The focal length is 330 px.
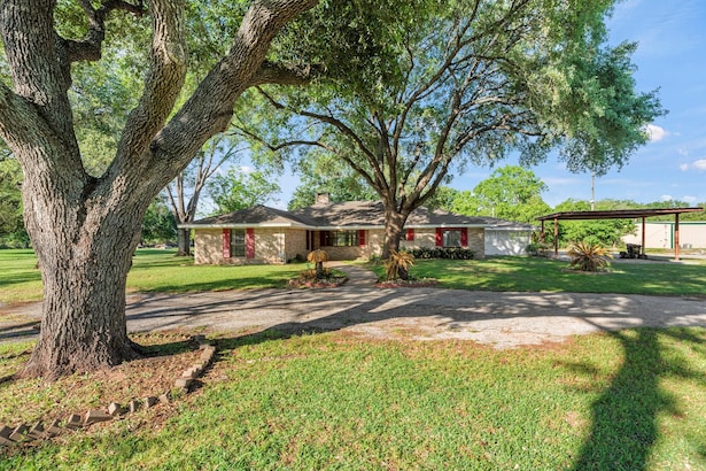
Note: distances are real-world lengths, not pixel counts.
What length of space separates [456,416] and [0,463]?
352cm

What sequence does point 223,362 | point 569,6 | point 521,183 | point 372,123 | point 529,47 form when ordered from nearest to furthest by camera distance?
1. point 223,362
2. point 569,6
3. point 529,47
4. point 372,123
5. point 521,183

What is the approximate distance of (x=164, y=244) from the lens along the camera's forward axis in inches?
2363

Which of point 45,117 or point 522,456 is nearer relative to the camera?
point 522,456

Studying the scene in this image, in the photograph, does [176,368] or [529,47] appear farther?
[529,47]

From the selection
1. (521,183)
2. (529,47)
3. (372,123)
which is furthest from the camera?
(521,183)

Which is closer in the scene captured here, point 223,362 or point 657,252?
point 223,362

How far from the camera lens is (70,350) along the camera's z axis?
361cm

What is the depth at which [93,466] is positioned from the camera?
2.31 m

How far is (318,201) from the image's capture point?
26.9 meters

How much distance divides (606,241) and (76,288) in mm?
34304

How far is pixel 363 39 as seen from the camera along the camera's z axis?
19.1 feet

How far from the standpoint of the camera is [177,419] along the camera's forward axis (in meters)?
2.87

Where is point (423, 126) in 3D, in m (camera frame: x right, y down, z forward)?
(3.11, -4.82, 14.80)

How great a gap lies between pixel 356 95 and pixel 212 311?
17.9ft

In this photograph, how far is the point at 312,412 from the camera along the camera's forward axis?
3.02m

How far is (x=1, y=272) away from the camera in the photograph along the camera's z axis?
50.2 feet

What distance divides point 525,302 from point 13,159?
21.9 m

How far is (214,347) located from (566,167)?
13453mm

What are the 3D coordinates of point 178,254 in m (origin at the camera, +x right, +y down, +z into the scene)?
(-13.57, 1.49, 25.61)

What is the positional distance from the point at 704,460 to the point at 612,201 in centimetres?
6104

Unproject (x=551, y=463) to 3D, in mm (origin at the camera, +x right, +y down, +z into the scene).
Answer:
(1448, 1664, 2407)

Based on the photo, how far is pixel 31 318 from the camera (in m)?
6.65
